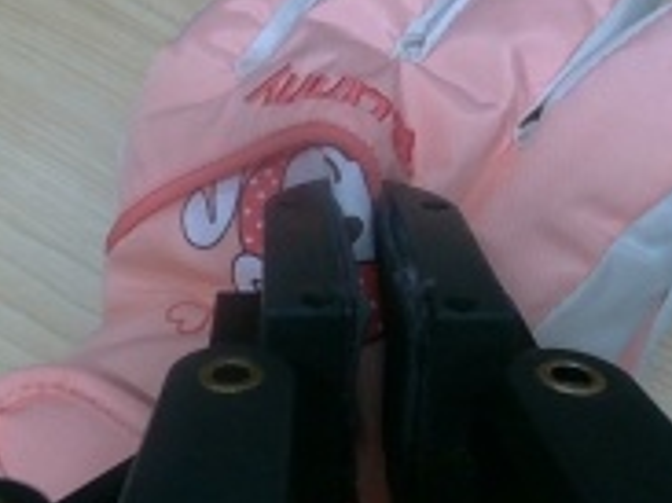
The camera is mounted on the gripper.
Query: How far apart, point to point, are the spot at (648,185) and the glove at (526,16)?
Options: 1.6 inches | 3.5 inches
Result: 1.6 inches
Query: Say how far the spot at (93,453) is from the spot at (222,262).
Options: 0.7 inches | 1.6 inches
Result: 1.6 inches
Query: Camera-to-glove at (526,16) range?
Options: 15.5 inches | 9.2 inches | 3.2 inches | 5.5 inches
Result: 5.5 inches
